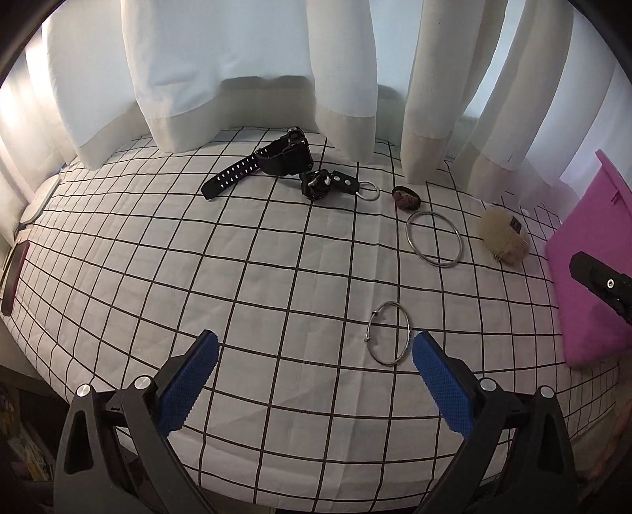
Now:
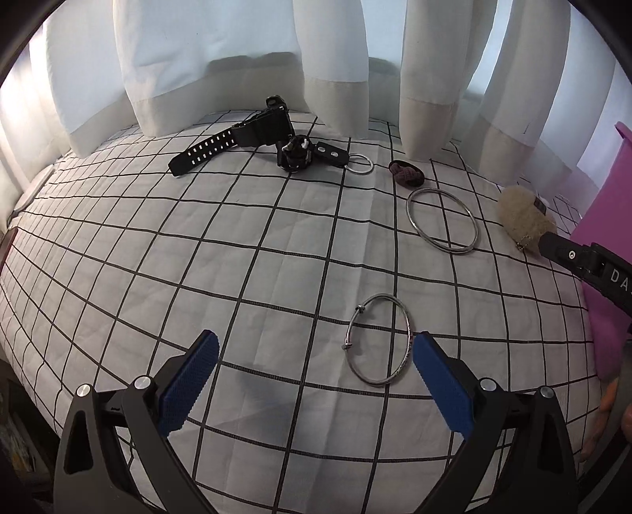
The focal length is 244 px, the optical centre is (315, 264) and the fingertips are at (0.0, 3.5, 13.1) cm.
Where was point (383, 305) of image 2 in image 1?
[390, 309]
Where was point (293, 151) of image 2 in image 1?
[317, 186]
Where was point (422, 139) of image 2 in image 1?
[420, 166]
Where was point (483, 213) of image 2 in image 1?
[467, 229]
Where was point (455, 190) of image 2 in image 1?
[445, 210]
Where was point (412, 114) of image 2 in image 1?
[412, 145]
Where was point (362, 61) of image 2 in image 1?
[371, 97]
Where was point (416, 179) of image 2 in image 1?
[414, 204]
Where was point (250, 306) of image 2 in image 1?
[297, 314]
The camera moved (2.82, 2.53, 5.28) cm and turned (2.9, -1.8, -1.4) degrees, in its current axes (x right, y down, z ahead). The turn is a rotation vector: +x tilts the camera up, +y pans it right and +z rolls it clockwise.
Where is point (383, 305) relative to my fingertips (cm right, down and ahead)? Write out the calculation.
Match in image 1: (390, 309)
Lens distortion: too large to triangulate
Depth by eye ≈ 14.3 cm
Right of the camera ≈ 4.1 cm
Down from the camera ≈ 2.5 cm
From the fingertips = (right, down, depth) − fingertips = (4.1, 2.5, 14.3) − (0.0, 3.5, 13.1) = (4.1, -1.0, 1.2) cm
If I closed now, would that point be between the fingertips? maybe
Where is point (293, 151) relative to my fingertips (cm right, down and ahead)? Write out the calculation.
Match in image 1: (317, 186)
Lens distortion: too large to triangulate
Depth by eye ≈ 17.5 cm
Right of the camera ≈ -1.8 cm
Down from the camera ≈ -8.8 cm
From the fingertips = (right, down, depth) − fingertips = (-1.8, -8.8, 17.5) − (0.0, 3.5, 13.1) = (-1.8, -12.3, 4.4) cm
If I closed now, would that point be between the fingertips? no
